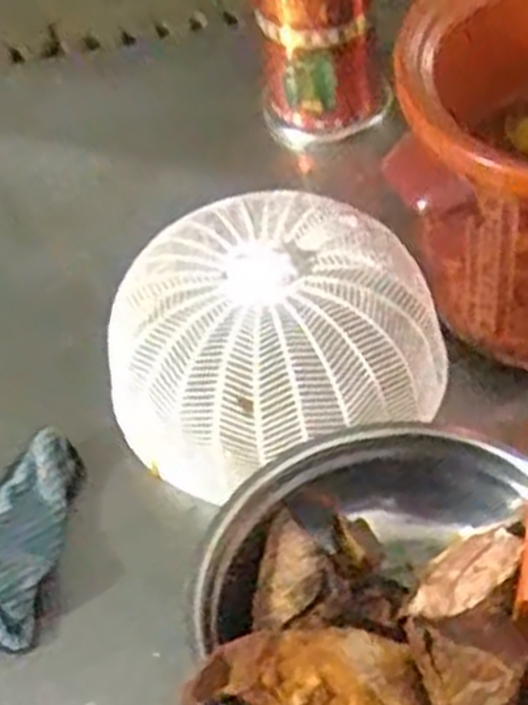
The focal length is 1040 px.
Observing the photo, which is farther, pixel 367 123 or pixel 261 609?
pixel 367 123

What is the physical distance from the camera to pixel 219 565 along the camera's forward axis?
0.653m

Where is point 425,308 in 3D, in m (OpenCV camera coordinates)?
(0.111, -0.030, 0.725)

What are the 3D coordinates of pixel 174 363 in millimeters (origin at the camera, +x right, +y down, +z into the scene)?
(-57, 9, 700)

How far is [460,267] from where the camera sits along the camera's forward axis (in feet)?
2.311

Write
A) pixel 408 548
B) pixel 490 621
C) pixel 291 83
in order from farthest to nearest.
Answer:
pixel 291 83 → pixel 408 548 → pixel 490 621

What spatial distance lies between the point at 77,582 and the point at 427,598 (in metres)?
0.238

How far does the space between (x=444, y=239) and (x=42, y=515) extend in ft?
1.068

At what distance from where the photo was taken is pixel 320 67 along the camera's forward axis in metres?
0.939

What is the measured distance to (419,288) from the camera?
73.3cm

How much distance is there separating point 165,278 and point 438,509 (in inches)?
9.57

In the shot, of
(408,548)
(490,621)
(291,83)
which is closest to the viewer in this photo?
(490,621)

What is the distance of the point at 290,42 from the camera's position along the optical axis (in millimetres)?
920

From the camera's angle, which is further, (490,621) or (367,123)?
(367,123)

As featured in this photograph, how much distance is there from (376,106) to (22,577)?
536 mm

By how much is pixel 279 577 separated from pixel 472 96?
35.7 centimetres

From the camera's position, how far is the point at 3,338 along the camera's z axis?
868 millimetres

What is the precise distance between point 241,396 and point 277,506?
0.256ft

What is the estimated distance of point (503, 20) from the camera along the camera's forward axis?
73.6cm

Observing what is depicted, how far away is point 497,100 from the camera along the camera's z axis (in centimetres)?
75.5

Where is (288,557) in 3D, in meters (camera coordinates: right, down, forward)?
(0.015, 0.128, 0.645)

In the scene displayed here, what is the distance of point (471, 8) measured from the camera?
0.731 m
